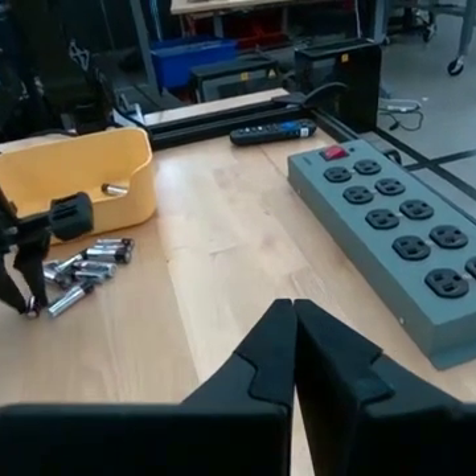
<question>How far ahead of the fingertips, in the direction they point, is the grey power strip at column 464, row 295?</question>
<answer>About 20.0 centimetres, forward only.</answer>
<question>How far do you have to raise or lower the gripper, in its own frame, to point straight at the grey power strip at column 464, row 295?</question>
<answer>The gripper should go 10.1 centimetres down.</answer>
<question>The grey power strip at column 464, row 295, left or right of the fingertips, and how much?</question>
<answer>15.3 centimetres to the right.</answer>
